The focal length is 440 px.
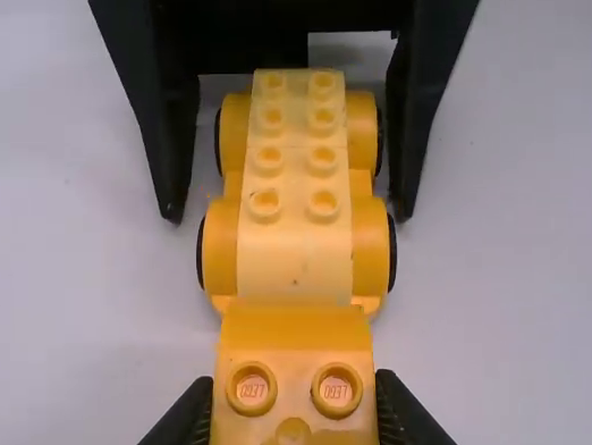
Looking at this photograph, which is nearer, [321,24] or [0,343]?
[0,343]

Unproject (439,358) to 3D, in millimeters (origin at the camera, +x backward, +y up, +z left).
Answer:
(-142, -44, -46)

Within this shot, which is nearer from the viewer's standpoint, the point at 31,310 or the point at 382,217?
the point at 382,217

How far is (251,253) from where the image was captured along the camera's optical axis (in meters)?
0.123

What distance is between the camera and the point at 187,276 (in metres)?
0.159

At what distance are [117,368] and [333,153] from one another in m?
0.098

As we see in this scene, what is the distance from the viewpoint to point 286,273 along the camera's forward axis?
0.122m

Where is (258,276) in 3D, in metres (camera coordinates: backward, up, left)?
(-0.123, -0.015, 0.011)

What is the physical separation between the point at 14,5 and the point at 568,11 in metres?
0.302

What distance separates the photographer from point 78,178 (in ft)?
0.602

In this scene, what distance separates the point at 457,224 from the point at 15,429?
0.165 metres

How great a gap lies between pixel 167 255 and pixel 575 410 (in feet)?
0.472

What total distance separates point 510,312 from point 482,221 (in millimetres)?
36

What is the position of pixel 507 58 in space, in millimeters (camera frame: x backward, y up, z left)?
(-217, 80, -103)

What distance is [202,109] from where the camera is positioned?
0.203 meters

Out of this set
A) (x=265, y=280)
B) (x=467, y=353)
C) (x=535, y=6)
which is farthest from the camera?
(x=535, y=6)

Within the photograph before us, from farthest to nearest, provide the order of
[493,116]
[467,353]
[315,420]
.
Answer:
[493,116] → [467,353] → [315,420]

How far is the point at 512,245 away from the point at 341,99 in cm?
8.3

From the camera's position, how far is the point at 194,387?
82 millimetres

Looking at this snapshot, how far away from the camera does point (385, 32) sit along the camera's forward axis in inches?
9.02

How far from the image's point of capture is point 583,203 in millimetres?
172

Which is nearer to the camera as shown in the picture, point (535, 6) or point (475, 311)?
point (475, 311)

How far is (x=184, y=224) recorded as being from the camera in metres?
0.171
